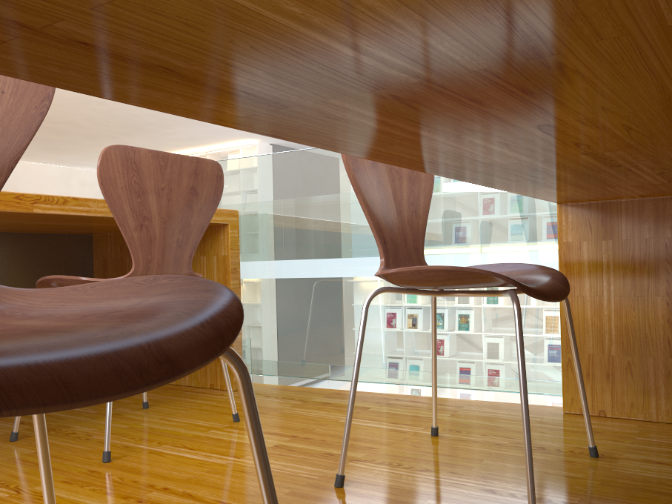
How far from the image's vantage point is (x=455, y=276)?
1.12m

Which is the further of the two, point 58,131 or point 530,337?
point 58,131

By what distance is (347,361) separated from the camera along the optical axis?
2.12 metres

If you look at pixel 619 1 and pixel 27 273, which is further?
pixel 27 273

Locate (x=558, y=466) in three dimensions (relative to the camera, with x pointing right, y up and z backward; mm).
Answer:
(439, -423, -1288)

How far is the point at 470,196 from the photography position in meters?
1.92

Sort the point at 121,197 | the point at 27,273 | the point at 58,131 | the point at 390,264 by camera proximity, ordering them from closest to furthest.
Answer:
the point at 390,264 < the point at 121,197 < the point at 27,273 < the point at 58,131

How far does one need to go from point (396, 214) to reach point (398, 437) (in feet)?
1.77

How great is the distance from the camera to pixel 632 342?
164cm

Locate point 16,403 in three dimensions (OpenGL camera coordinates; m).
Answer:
(-0.16, -0.08, -0.34)

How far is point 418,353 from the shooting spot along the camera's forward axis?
6.55 ft

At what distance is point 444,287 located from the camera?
3.85ft

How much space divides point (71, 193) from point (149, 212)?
37.3 ft

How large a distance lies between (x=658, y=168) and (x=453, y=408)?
947 millimetres

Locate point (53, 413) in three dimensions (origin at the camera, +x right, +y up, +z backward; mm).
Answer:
(-822, -471, -1909)

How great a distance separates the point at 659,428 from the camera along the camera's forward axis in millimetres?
1551

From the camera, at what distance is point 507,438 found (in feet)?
4.93

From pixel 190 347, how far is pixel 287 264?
5.83 ft

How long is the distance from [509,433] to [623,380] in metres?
0.35

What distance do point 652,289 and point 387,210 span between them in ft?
2.46

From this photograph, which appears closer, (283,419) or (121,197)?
(121,197)

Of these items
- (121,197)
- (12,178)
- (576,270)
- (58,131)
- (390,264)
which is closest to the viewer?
(390,264)

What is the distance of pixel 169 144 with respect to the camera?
10.1 m
